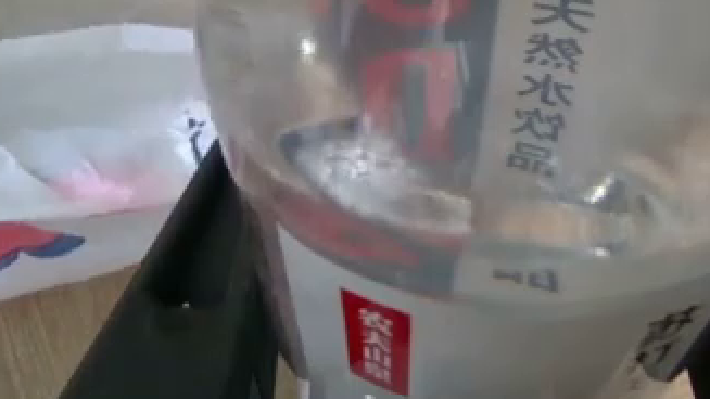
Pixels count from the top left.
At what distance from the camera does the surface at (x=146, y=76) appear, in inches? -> 7.6in
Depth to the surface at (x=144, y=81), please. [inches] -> 7.6in
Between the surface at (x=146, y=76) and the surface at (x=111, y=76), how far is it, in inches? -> 0.4in
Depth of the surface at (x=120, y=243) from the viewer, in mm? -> 212mm
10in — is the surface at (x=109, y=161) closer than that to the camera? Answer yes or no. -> yes
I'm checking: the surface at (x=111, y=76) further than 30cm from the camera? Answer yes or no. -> no
